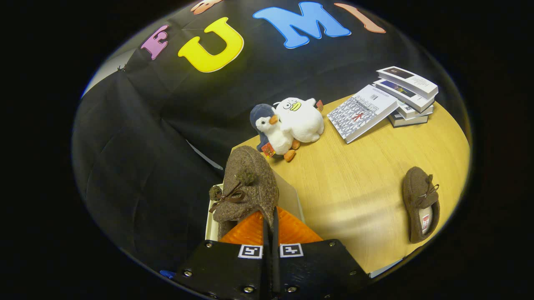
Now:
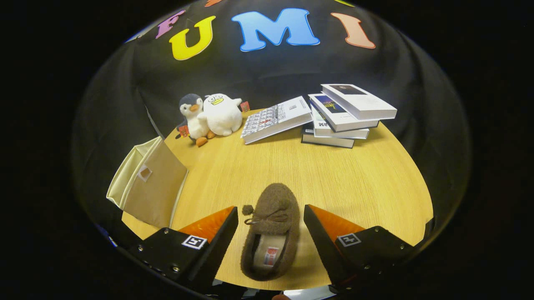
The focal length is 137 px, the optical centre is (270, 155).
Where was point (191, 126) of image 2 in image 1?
[275, 141]
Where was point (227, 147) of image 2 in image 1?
[327, 152]
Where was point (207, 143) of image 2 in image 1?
[296, 155]
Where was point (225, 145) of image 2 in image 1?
[322, 151]
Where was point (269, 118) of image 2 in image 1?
[360, 112]
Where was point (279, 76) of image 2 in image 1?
[336, 68]
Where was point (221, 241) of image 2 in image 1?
on the gripper
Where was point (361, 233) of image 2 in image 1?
on the gripper
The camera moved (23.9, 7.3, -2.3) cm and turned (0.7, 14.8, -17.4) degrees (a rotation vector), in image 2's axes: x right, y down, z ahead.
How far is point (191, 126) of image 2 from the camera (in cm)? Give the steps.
Same point in image 1: (275, 141)
Lens distortion: too large to triangulate
Depth by eye ≈ 48.3 cm
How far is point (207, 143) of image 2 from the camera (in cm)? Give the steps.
Same point in image 1: (296, 155)
Lens distortion: too large to triangulate
Depth by eye ≈ 53.4 cm
